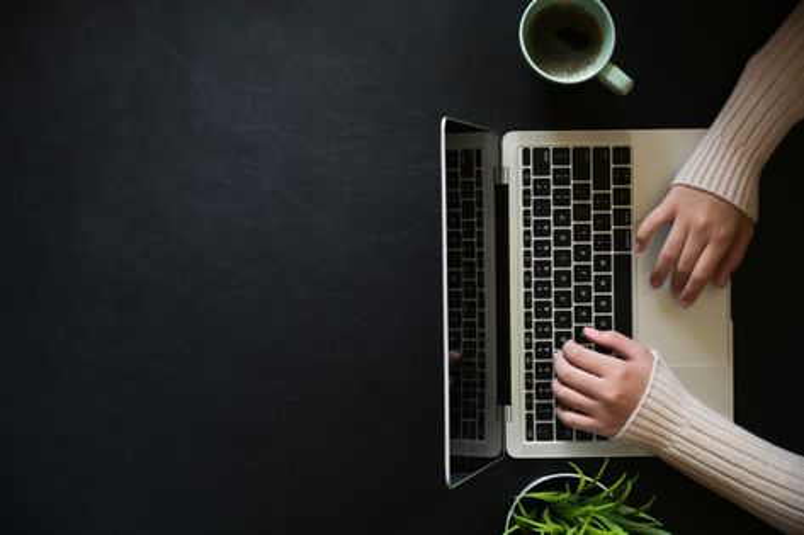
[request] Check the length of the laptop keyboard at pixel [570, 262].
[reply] 28 centimetres
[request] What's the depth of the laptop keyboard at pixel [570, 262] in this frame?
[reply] 122 centimetres
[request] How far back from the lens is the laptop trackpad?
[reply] 122 centimetres
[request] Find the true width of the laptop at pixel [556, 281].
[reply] 31 centimetres
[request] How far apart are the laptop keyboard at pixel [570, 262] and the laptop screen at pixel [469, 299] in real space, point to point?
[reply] 12 centimetres
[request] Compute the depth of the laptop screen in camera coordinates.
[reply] 117 centimetres
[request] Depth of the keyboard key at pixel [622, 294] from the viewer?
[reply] 123 centimetres
